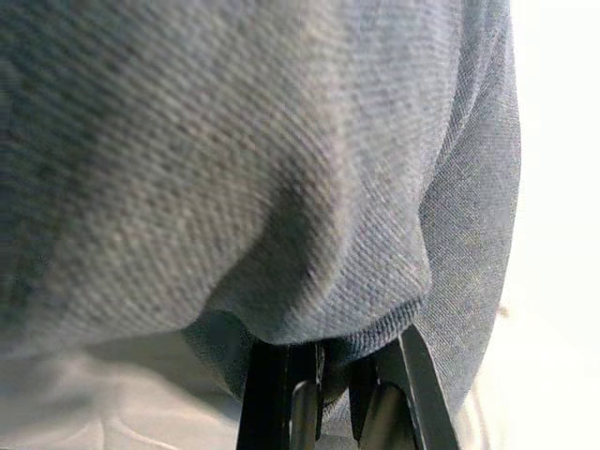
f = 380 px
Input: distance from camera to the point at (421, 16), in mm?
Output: 61 millimetres or so.
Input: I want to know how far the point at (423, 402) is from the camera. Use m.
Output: That's 0.062 metres.
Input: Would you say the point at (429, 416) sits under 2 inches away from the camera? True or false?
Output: false
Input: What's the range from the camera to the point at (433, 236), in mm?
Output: It's about 103 millimetres away.
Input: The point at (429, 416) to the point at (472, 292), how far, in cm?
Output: Just about 5.6 centimetres.
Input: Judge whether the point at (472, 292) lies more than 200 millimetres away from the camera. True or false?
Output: false
